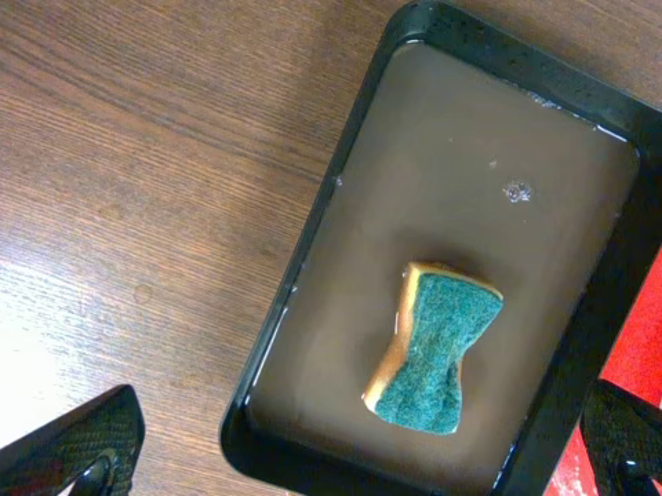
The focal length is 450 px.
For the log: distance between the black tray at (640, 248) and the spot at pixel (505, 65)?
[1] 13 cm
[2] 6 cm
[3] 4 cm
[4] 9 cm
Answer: 1
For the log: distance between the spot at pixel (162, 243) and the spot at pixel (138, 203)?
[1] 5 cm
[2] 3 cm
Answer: 2
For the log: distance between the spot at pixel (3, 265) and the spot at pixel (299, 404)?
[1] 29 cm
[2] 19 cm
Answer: 2
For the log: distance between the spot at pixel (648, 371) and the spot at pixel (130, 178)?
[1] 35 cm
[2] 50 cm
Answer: 1
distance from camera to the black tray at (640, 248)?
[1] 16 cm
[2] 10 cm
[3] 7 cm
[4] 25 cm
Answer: 4
